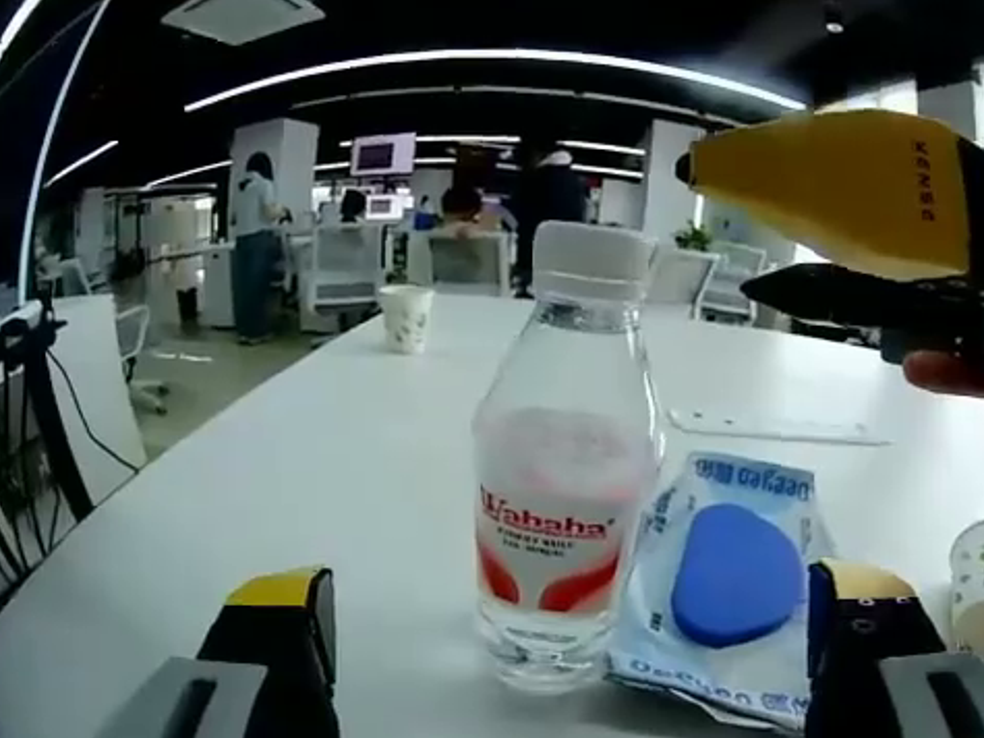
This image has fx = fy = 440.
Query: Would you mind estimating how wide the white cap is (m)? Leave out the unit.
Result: 0.017
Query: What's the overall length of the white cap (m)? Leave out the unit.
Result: 0.029
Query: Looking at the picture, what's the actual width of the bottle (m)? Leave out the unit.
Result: 0.051
